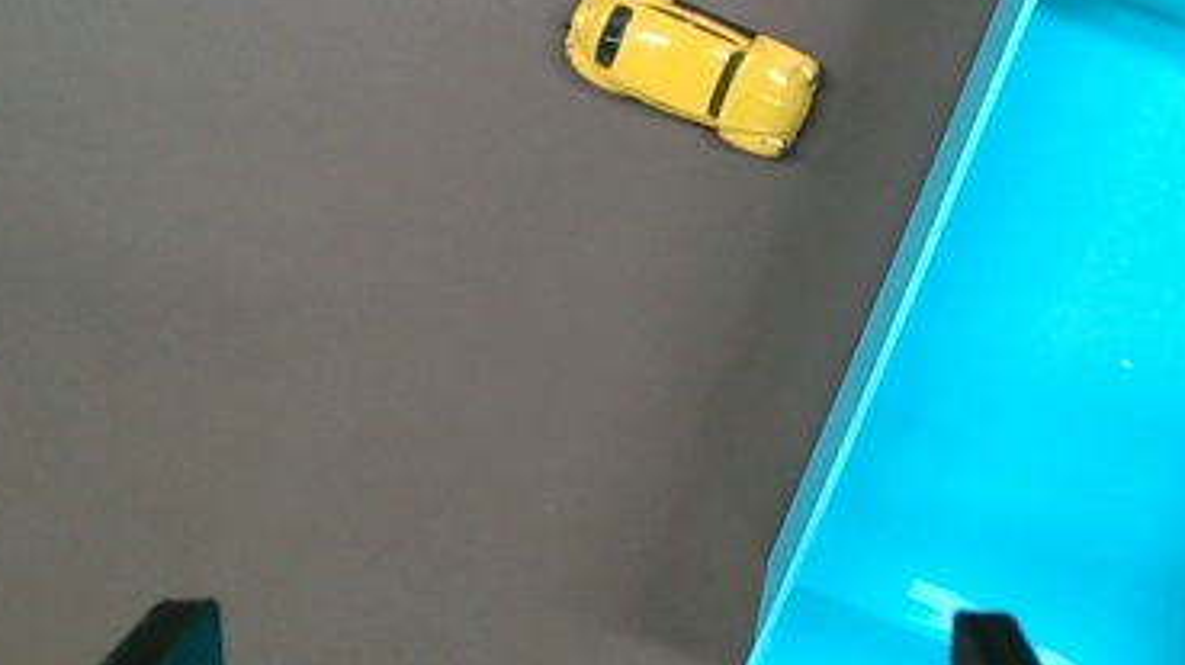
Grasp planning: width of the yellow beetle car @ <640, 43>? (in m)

0.044 meters

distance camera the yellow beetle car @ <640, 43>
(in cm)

51.0 centimeters

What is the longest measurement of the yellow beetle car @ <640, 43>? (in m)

0.107 meters

